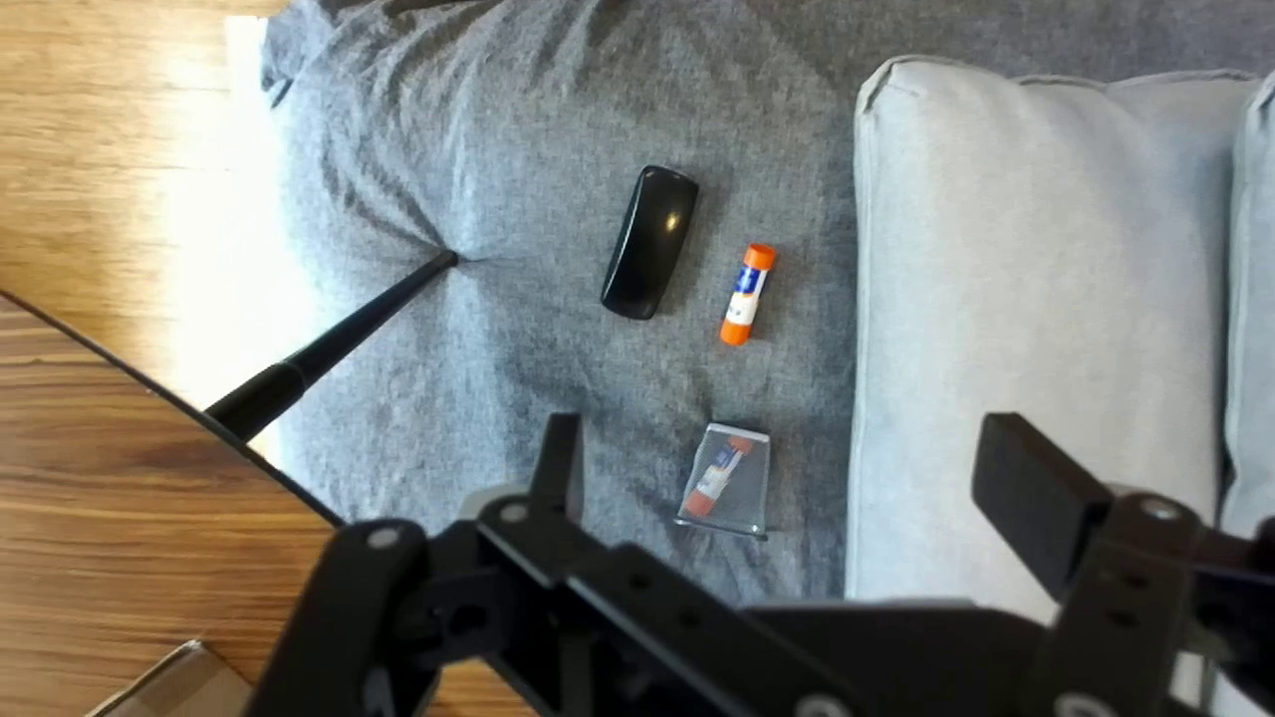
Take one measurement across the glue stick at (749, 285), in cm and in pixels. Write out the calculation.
Real size ≈ 10.7 cm
Edges: (730, 343), (763, 244)
Apparent size = √((763 - 730)² + (343 - 244)²) = 104 px
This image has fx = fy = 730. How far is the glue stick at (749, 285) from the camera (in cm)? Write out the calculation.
Depth = focal length · real size / apparent size = 730 · 10.7 / 104 = 75.1 cm
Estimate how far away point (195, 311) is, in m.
1.324
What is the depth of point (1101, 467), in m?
0.572
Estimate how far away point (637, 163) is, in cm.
75.0
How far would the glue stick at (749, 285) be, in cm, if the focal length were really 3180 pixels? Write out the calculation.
Depth = focal length · real size / apparent size = 3180 · 10.7 / 104 = 327.2 cm
